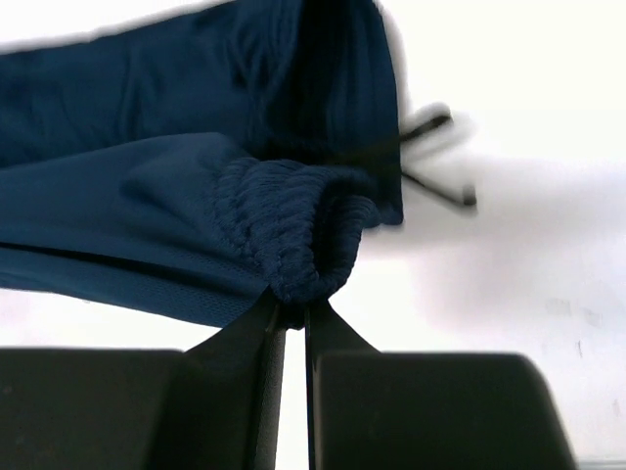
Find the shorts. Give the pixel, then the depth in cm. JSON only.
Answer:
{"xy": [292, 235], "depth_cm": 12.5}

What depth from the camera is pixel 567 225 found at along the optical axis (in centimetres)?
24.2

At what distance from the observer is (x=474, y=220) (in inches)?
10.25

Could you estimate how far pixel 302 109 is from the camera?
0.262 m

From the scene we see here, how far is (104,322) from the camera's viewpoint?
425 millimetres

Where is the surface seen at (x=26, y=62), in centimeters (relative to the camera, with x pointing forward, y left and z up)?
(31.2, 24.1, 15.1)

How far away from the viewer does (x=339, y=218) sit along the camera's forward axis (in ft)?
0.449

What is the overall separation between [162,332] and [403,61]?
0.335 m

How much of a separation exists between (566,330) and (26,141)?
1.497 feet

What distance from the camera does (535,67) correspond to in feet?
0.719

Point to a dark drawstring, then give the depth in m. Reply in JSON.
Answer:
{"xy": [427, 126], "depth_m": 0.244}

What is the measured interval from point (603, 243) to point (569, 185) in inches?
1.74

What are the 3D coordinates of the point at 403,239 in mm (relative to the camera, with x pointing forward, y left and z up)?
(281, -65, 2)

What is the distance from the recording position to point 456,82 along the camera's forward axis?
23.5 cm

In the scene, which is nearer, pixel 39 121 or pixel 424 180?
pixel 424 180

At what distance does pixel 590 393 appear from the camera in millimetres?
277

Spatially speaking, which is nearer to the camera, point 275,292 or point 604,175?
point 275,292

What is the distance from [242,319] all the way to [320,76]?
205mm
